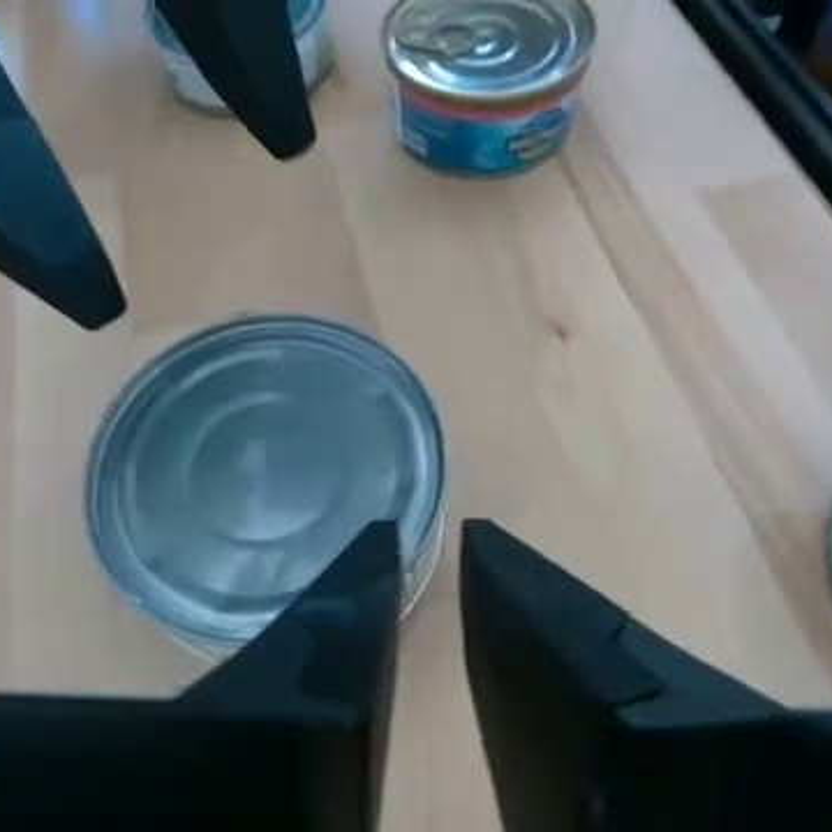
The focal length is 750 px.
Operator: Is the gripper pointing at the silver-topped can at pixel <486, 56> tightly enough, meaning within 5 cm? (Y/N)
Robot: N
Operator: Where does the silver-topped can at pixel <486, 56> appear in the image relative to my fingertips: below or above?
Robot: In the image, the silver-topped can at pixel <486, 56> is above the fingertips.
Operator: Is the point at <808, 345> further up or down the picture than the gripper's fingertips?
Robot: In the picture, the point at <808, 345> appears further up.
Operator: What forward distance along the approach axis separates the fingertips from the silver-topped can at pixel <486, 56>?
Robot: About 0.218 m, forward only.
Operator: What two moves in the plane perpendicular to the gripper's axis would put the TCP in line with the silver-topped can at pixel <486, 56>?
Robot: It's 0.042 m to the right and 0.090 m up.
